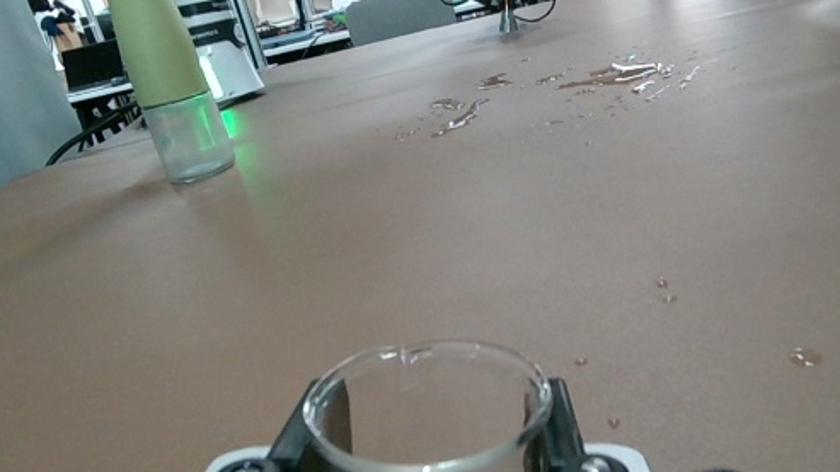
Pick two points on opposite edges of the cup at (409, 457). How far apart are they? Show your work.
Physical span: about 4.1 cm
Opposite edges: (324, 457), (539, 457)
Span in pixels = 539 - 324 = 215 px
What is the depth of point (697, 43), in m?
0.766
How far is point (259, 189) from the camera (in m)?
0.592
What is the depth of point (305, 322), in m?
0.324
